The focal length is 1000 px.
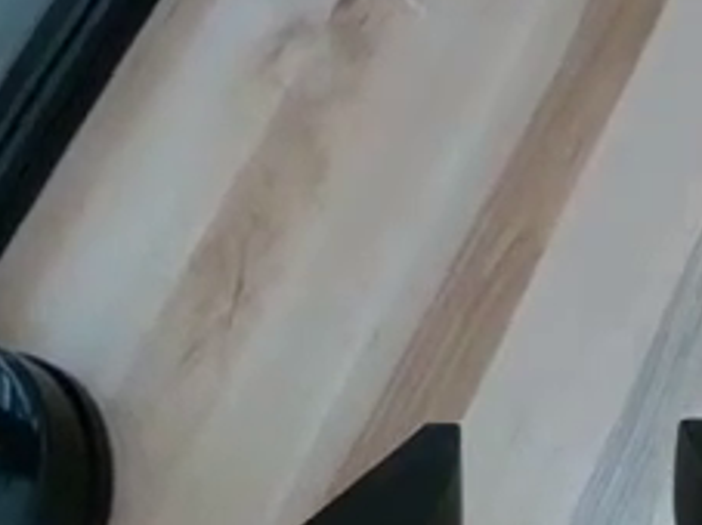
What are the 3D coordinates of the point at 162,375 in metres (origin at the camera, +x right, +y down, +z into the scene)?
(-0.064, 0.039, 0.358)

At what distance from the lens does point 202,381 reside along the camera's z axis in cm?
34.8

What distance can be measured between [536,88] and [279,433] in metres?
0.14

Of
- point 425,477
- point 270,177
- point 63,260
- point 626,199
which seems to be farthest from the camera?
point 63,260

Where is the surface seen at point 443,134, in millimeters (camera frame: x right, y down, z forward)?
(33, -44, 345)

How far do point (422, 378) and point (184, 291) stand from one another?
10.6 cm

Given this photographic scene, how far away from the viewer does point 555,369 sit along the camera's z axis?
11.29 inches

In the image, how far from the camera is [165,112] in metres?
0.42

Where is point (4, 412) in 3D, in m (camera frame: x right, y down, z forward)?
(-0.113, 0.050, 0.349)

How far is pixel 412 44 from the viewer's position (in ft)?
1.22

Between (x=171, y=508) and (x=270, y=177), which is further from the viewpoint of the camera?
(x=270, y=177)

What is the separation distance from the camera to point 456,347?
1.005 ft

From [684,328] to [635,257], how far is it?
2.8cm

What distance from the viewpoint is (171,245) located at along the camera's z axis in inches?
15.10

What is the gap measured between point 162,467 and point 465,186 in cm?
13.7

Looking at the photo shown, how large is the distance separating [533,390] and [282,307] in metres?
0.10

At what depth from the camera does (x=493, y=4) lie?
0.36 m

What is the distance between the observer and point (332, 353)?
0.33 metres

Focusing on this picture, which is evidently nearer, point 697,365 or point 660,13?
point 697,365

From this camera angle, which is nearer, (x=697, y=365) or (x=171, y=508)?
(x=697, y=365)

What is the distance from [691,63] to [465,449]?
0.464ft

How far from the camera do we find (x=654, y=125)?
1.006 feet

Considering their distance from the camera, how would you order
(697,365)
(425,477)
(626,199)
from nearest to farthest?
(425,477), (697,365), (626,199)
